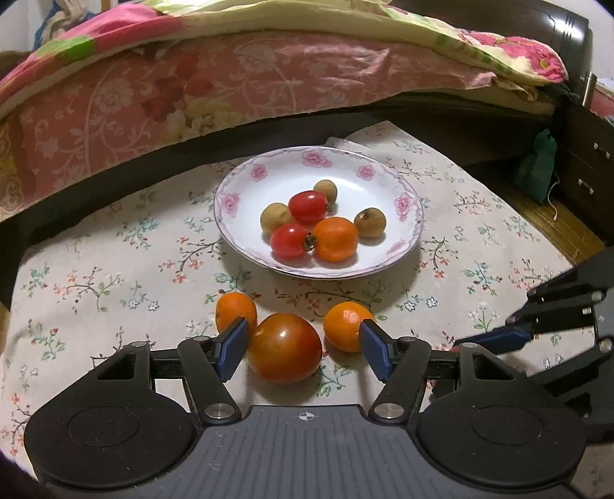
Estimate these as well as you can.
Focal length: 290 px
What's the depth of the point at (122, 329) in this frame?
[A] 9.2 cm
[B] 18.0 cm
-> B
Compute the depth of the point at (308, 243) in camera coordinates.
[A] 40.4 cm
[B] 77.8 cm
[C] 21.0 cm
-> C
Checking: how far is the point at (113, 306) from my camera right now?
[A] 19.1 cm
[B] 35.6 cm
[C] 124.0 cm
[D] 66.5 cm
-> A
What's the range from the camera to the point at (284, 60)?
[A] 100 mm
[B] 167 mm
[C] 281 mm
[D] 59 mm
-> C
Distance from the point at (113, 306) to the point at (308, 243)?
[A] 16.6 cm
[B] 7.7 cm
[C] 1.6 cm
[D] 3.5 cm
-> A
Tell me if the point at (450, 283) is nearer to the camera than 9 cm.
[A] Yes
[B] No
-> B
